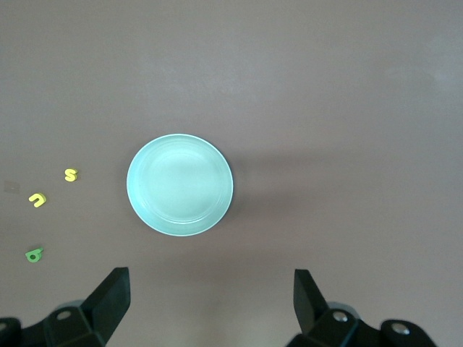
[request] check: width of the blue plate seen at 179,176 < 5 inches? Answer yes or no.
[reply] no
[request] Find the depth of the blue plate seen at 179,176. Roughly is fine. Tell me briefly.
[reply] It's about 21 inches away.
